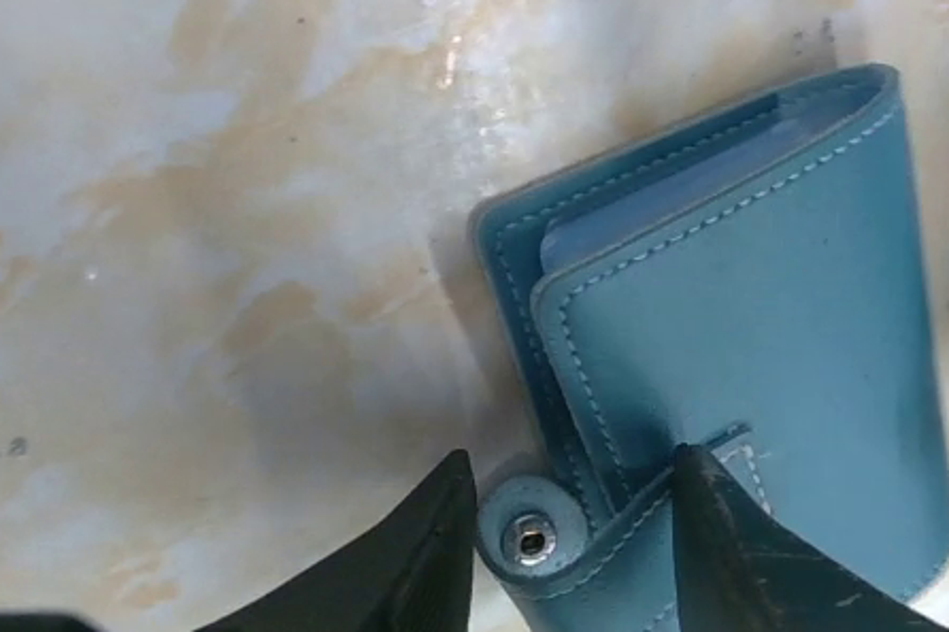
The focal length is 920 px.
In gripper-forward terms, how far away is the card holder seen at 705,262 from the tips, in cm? About 1.8 centimetres
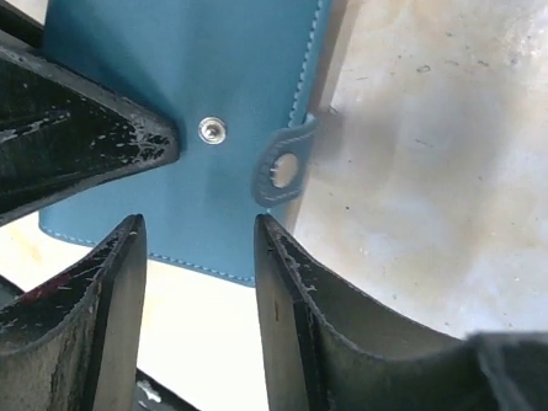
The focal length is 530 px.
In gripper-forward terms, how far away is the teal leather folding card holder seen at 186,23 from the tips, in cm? About 4.6 centimetres
